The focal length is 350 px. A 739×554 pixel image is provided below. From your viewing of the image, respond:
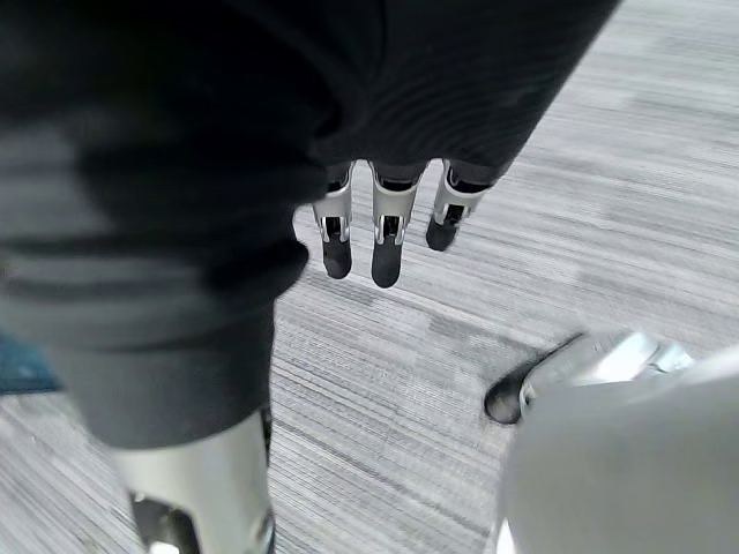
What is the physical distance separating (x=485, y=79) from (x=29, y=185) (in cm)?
6.9

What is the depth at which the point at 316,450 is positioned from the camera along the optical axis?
1.866 feet

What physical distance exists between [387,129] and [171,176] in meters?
0.045

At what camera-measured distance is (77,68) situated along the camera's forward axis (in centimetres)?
3.8

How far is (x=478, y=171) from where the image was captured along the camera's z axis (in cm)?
10.7

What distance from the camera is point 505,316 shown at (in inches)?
21.04

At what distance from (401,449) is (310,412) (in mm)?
161

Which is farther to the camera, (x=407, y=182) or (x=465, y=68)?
(x=407, y=182)

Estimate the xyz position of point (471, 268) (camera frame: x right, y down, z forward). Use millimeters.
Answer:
(186, -37, 566)

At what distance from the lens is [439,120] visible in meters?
0.070

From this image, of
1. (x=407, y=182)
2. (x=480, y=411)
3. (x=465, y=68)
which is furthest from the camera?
(x=480, y=411)

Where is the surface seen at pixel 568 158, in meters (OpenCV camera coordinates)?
(0.349, -0.218, 0.572)

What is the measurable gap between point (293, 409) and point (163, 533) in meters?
0.556

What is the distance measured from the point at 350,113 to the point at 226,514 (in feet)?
0.267

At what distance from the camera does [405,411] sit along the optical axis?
542 mm

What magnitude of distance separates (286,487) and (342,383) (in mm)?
189

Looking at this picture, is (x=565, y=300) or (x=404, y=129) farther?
(x=565, y=300)

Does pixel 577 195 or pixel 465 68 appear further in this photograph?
pixel 577 195

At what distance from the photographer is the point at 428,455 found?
0.518 metres

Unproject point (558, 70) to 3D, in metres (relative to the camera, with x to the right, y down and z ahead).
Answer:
(0.036, -0.039, 0.062)

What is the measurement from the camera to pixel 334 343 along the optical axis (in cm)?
60.1

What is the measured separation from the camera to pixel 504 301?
0.541 meters

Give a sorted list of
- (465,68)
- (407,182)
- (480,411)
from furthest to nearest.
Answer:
(480,411), (407,182), (465,68)
